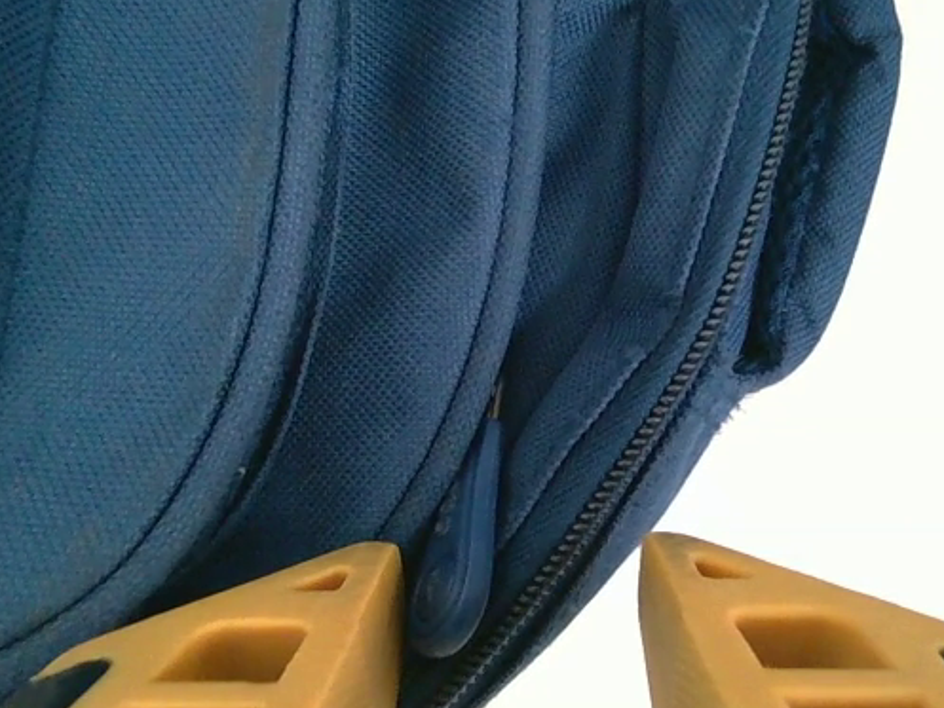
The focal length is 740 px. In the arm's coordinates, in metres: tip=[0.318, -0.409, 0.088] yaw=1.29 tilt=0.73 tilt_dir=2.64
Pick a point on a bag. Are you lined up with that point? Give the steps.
Bag: at (308, 150)
Spot straight below the gripper: (515, 568)
Gap right in the picture ≈ -0.028 m
Gap up in the picture ≈ 0.047 m
Picture right, in the arm's axes = (cos(yaw), sin(yaw)) = (cos(1.29), sin(1.29)) = (0.277, 0.961)
Picture up, in the arm's axes = (-sin(yaw), cos(yaw)) = (-0.961, 0.277)
Move = gap right × picture right + gap up × picture up = -0.028 × (0.277, 0.961) + 0.047 × (-0.961, 0.277) = (-0.053, -0.014) m
New position = tip + move = (0.318, -0.409) + (-0.053, -0.014) = (0.265, -0.423) m
Distance to move = √((-0.053)² + (-0.014)²) = 0.055 m
Lined up (within 0.02 m)? 0.055 ≥ 0.02, so no
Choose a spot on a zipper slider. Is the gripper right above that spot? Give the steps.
Zipper slider: at (451, 593)
Spot straight below the gripper: (515, 568)
Gap right in the picture ≈ -0.009 m
Gap up in the picture ≈ -0.002 m
Picture right, in the arm's axes = (cos(yaw), sin(yaw)) = (cos(1.29), sin(1.29)) = (0.277, 0.961)
Picture up, in the arm's axes = (-sin(yaw), cos(yaw)) = (-0.961, 0.277)
Move = gap right × picture right + gap up × picture up = -0.009 × (0.277, 0.961) + (-0.002) × (-0.961, 0.277) = (-0.001, -0.009) m
New position = tip + move = (0.318, -0.409) + (-0.001, -0.009) = (0.317, -0.418) m
Distance to move = √((-0.001)² + (-0.009)²) = 0.009 m
Lined up (within 0.02 m)? 0.009 < 0.02, so yes
